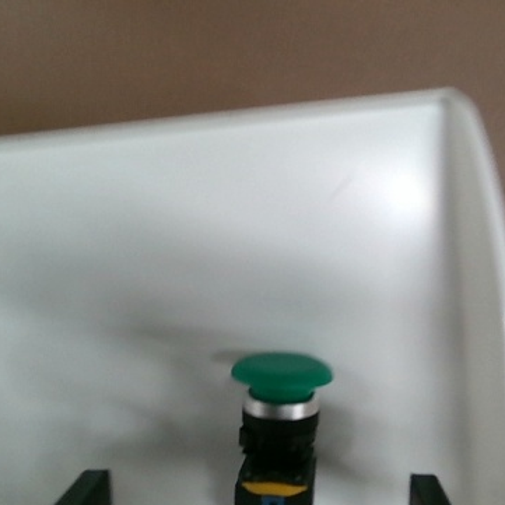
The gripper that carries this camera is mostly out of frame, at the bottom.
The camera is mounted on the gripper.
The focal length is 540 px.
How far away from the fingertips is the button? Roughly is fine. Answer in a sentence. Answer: The button is located 4 centimetres from the end effector's fingertips.
